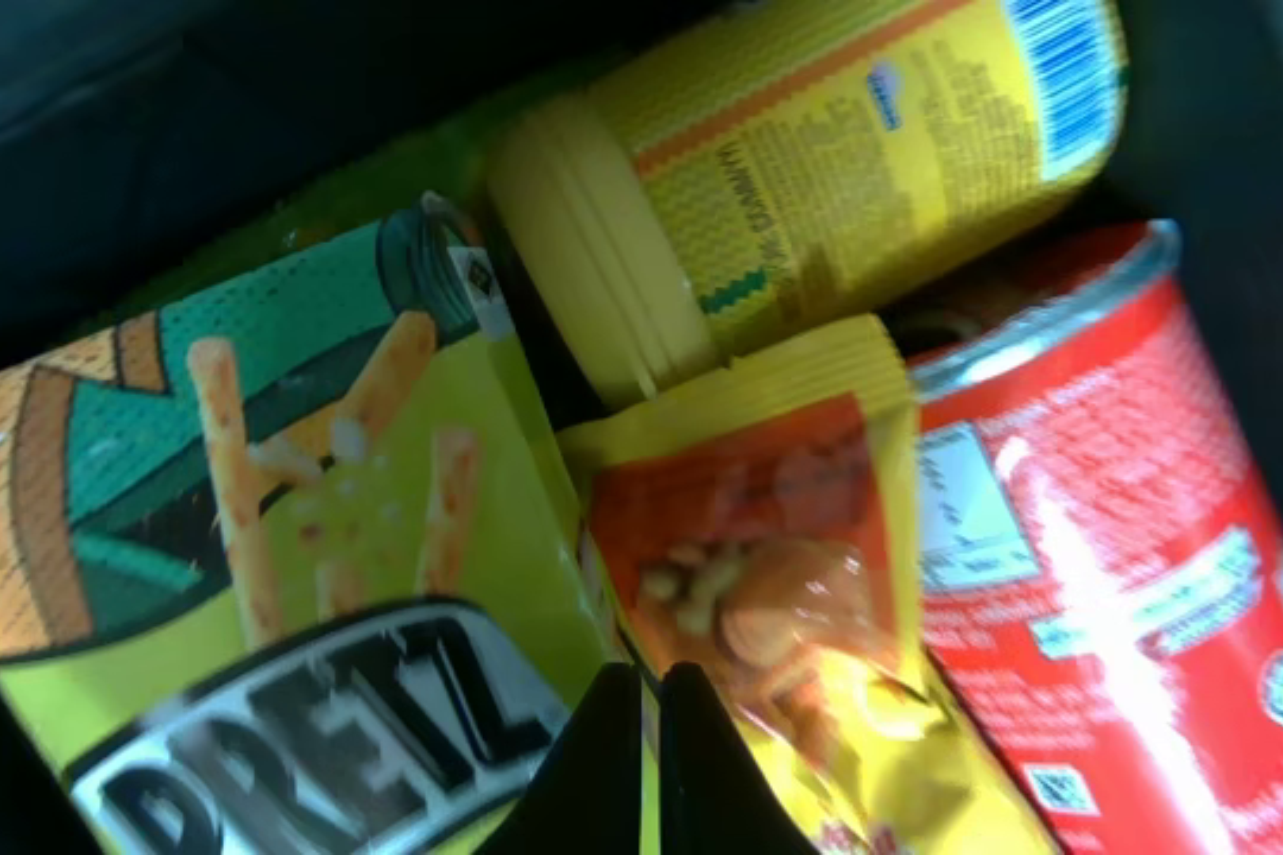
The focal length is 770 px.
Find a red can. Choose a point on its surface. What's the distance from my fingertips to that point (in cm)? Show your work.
Where the fingertips would meet: pixel (638, 702), depth ≈ 9.5 cm
Red can: pixel (1115, 547), depth ≈ 10.4 cm
Forward = object depth - fingertip depth = 10.4 - 9.5 = 0.9 cm
Right of the fingertips ≈ 6.5 cm
Down from the fingertips ≈ -1.8 cm
Total distance = sqrt(forward^2 + right^2 + down^2) = sqrt(0.9^2 + 6.5^2 + (-1.8)^2) = 6.8 cm
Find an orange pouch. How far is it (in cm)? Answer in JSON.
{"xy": [782, 571], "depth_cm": 10.8}
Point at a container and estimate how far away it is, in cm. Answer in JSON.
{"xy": [93, 119], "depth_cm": 9.2}
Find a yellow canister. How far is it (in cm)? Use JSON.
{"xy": [832, 143], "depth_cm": 10.8}
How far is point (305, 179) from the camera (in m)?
0.133
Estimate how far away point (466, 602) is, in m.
0.098
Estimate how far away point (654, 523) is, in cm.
11.5
